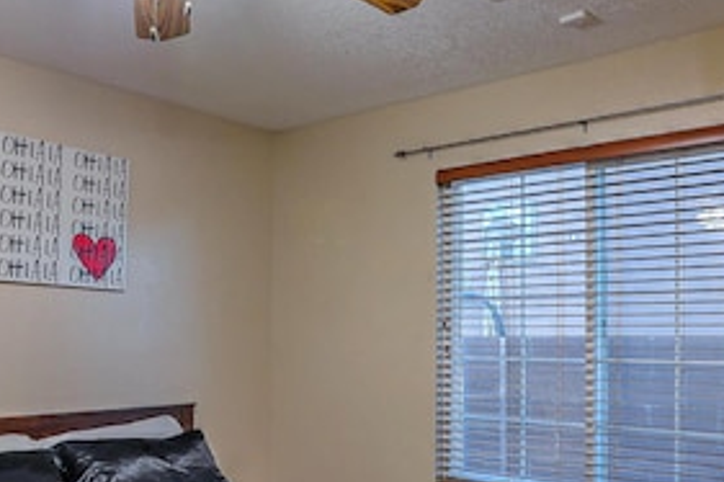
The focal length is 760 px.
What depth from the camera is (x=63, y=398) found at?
11.4ft

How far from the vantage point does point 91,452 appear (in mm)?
3179

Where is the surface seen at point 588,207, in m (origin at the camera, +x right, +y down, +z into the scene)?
(0.97, -0.13, 3.27)

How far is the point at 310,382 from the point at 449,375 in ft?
3.03

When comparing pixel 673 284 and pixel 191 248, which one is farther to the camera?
pixel 191 248

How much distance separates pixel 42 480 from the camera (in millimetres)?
2888

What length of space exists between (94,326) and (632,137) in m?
2.54

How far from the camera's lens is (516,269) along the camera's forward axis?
3481 millimetres

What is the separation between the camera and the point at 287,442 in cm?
429

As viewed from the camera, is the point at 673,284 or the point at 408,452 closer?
the point at 673,284

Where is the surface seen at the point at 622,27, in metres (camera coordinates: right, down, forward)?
(1.00, -0.80, 3.00)

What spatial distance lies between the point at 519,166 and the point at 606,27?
708 mm

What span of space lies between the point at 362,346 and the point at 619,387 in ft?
4.59

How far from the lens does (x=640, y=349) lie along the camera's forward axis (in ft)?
10.0

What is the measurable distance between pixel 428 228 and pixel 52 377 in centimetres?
189

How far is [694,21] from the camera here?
9.65 ft

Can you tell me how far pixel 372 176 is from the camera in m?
4.07

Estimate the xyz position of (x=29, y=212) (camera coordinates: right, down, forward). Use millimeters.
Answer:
(-1444, -105, 3422)

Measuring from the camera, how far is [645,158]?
3.14 m

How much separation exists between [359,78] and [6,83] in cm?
152

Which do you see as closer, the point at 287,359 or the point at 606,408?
the point at 606,408
